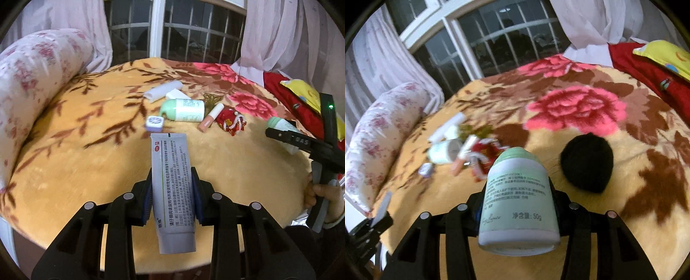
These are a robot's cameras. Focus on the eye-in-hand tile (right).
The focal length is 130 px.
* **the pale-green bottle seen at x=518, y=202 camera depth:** 6 cm
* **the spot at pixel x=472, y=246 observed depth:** 10 cm
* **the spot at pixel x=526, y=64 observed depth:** 58 cm
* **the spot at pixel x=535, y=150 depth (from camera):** 20 cm
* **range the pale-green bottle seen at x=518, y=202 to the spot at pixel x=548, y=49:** 70 cm
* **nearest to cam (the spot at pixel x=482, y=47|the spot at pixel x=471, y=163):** The spot at pixel x=471, y=163
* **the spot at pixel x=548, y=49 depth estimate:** 51 cm
